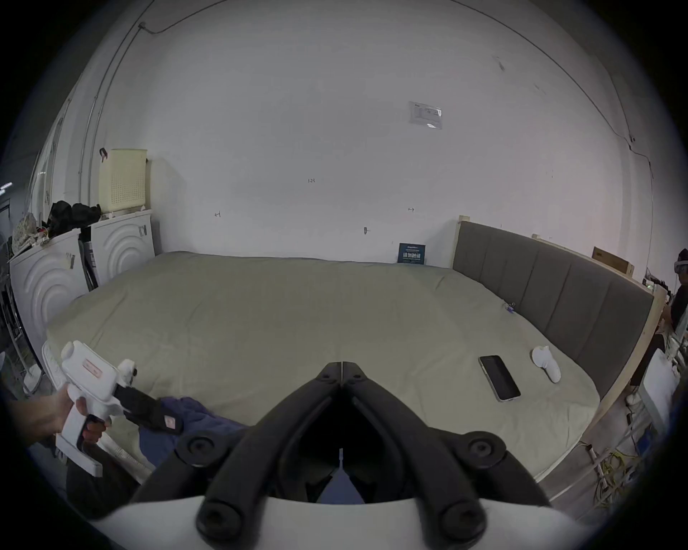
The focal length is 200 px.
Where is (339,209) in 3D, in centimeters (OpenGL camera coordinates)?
(-2.4, 38.9, -115.3)

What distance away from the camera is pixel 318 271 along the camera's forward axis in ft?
3.22

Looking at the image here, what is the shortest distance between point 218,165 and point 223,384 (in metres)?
1.31

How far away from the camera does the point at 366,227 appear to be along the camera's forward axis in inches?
46.79

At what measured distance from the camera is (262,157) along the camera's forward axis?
103.8 cm

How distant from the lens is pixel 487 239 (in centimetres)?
82.6

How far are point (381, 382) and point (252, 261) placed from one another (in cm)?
97.1

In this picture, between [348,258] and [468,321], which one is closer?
[468,321]

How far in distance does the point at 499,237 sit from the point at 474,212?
508 millimetres

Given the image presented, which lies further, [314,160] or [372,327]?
[314,160]

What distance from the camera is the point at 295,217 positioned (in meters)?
1.17

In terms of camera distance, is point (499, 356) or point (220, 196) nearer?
point (499, 356)

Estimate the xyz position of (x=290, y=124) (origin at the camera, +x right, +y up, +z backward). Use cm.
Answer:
(-32.0, 90.4, -97.1)

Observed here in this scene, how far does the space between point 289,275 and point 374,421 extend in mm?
881

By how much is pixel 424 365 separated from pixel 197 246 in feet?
5.01

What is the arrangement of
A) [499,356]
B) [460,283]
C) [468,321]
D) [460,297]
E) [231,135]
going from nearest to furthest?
[499,356] < [468,321] < [460,297] < [460,283] < [231,135]

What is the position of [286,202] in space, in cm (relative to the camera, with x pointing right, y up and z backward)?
(-34.5, 43.9, -113.5)

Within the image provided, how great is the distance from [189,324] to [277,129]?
3.755 feet

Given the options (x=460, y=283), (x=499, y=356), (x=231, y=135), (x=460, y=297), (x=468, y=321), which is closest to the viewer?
(x=499, y=356)

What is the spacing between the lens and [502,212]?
112.8 cm

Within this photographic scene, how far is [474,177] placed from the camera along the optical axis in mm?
1059

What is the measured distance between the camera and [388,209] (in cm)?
115.2

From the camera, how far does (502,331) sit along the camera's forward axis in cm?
50.8
